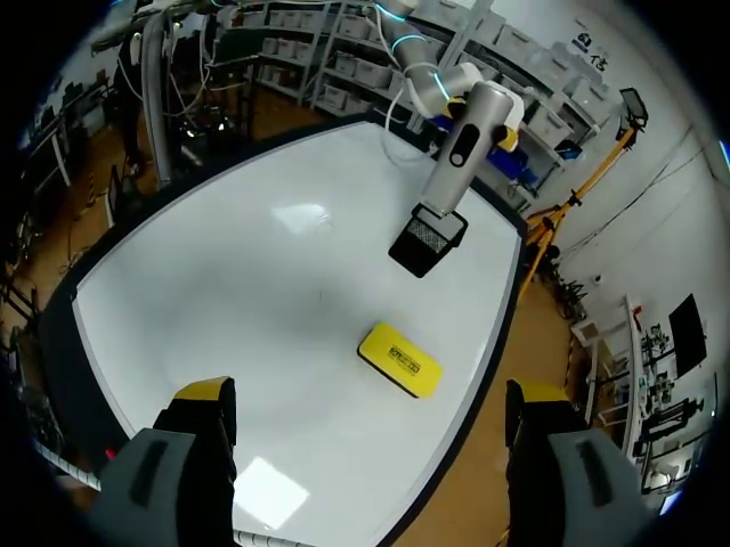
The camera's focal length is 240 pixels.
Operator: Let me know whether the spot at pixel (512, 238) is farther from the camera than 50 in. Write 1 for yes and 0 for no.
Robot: 0
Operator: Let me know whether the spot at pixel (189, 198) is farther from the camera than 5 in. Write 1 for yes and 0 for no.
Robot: 1
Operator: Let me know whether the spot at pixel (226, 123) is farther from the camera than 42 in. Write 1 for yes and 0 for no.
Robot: 1
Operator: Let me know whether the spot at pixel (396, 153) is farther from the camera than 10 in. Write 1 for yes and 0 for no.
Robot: 1
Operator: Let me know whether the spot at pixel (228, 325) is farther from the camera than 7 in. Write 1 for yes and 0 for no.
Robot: 1
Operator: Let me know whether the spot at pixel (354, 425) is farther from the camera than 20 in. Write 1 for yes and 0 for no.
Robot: 0
